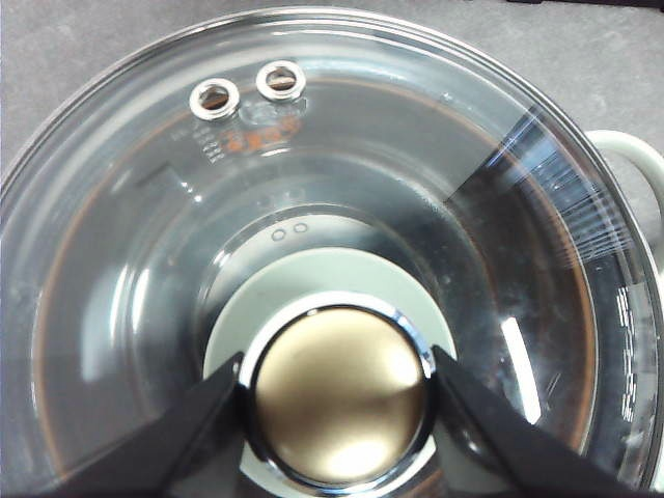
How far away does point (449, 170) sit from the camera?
19.4cm

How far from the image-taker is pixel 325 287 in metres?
0.132

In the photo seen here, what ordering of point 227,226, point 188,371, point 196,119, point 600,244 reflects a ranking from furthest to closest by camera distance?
1. point 188,371
2. point 227,226
3. point 600,244
4. point 196,119

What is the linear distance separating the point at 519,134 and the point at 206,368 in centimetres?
13.7

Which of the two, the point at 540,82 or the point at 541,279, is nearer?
the point at 541,279

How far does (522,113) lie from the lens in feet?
0.570

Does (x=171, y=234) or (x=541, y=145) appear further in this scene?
(x=171, y=234)

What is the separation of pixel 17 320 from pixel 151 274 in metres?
0.057

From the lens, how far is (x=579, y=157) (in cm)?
17.4

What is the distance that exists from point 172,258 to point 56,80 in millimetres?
174

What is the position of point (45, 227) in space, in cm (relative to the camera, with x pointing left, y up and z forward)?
(10.2, 0.7, 16.1)

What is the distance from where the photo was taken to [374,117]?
0.172m

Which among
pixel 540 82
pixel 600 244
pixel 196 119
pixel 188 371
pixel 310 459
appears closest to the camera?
pixel 310 459

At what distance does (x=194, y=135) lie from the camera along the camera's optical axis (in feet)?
0.550

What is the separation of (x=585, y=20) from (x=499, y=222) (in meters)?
0.221

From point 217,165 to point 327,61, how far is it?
0.055 metres

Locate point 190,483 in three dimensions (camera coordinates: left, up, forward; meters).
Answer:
(0.027, -0.041, 0.082)

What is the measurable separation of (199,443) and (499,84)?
5.97 inches

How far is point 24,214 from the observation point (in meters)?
0.158

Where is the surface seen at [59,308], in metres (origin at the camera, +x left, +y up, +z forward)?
(0.105, -0.022, 0.175)

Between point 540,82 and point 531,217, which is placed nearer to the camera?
point 531,217

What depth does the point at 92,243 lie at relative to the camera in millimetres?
177

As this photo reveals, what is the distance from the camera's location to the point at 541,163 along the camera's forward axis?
7.07 inches
